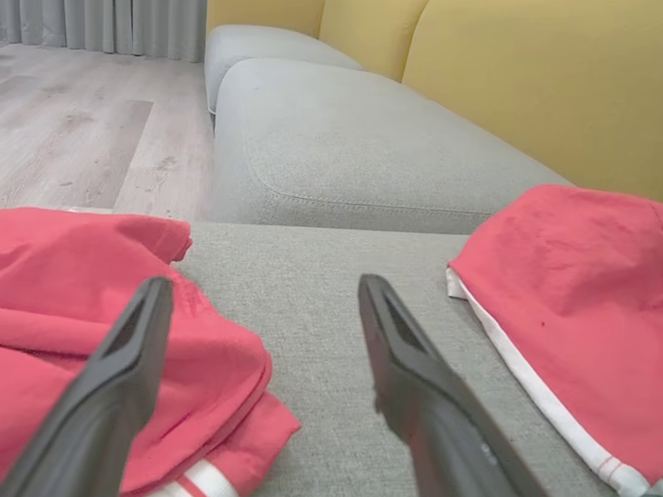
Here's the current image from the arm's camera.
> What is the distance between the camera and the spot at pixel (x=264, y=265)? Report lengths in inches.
Roughly 13.2 inches
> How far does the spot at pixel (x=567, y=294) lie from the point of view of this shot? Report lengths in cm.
Roughly 33.4 centimeters
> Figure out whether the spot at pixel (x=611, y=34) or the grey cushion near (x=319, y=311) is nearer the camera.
The grey cushion near (x=319, y=311)
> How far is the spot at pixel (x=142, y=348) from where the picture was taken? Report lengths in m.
Roughly 0.078 meters
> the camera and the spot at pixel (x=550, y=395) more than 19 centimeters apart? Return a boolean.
True
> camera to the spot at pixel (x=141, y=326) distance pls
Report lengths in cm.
Roughly 8.2 centimeters
